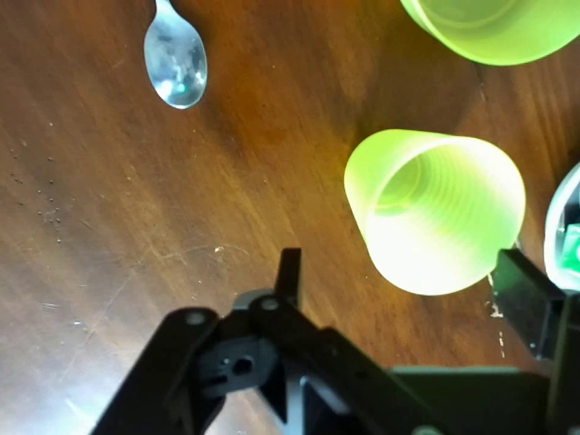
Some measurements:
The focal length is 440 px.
Input: please estimate depth for the cup near 443,206
[cm]
Output: roughly 25 cm
Input: Give me the depth of the white bowl near 551,238. [cm]
Output: roughly 27 cm
Input: Need depth of the surface at 26,398 from the camera. [cm]
Output: roughly 29 cm
